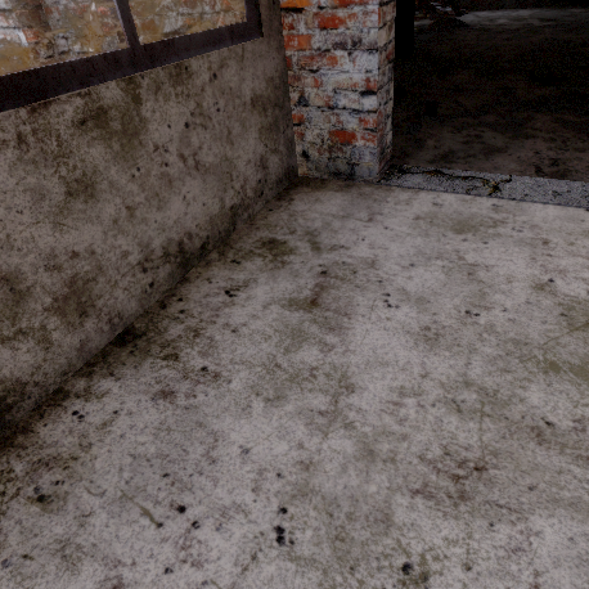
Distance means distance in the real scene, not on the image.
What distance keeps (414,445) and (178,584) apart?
62cm

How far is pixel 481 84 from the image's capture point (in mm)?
3869

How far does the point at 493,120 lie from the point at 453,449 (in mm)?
2830

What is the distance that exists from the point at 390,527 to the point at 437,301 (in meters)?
0.81

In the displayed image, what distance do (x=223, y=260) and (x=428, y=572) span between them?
1383 millimetres

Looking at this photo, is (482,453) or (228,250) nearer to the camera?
(482,453)

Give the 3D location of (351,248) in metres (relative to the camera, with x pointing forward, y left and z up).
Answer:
(1.85, -0.26, 0.21)

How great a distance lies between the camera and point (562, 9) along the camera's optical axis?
8184mm

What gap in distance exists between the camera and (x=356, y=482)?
1050mm

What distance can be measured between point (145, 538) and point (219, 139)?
1.49 metres

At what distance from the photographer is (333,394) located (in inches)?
49.6

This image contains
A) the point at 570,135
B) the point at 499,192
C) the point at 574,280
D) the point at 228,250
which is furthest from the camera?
the point at 570,135

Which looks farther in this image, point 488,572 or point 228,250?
point 228,250

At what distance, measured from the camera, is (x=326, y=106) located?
2193mm

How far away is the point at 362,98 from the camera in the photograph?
2.08 meters

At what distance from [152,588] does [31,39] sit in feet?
10.5

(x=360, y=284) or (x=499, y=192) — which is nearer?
(x=360, y=284)

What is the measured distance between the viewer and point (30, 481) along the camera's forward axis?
117 cm

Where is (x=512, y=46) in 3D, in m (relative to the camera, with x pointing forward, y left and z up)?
(5.28, -3.03, 3.44)

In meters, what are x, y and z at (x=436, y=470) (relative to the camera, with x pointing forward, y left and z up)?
(1.05, -0.36, -0.43)

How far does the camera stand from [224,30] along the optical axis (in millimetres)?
1708

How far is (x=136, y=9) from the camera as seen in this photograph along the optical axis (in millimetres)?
2368

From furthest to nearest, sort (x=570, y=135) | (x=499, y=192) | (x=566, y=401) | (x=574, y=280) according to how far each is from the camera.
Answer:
(x=570, y=135)
(x=499, y=192)
(x=574, y=280)
(x=566, y=401)
